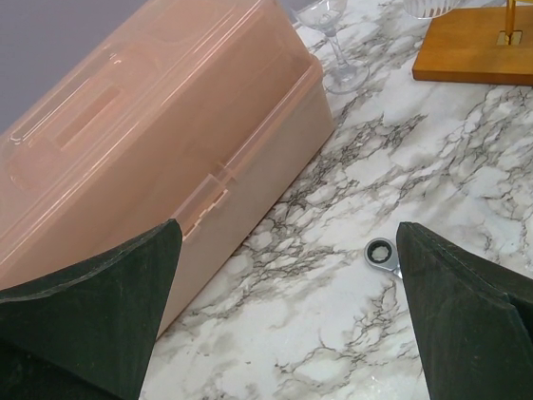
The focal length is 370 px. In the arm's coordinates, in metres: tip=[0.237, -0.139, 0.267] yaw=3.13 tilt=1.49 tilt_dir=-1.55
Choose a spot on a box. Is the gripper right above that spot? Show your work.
Box: at (191, 119)
Where the gripper would land: (397, 351)
Offset right in the image ≈ -0.133 m
Offset up in the image ≈ 0.175 m
Image right, in the arm's axes = (cos(yaw), sin(yaw)) = (cos(3.13), sin(3.13)) = (-1.000, 0.012)
Image up, in the arm's axes = (-sin(yaw), cos(yaw)) = (-0.012, -1.000)
Move = offset right × image right + offset up × image up = -0.133 × (-1.000, 0.012) + 0.175 × (-0.012, -1.000) = (0.131, -0.177) m
New position = tip + move = (0.237, -0.139) + (0.131, -0.177) = (0.368, -0.316) m
Length of the move = √(0.131² + (-0.177)²) = 0.220 m
Lined up (within 0.02 m)? 0.220 ≥ 0.02, so no
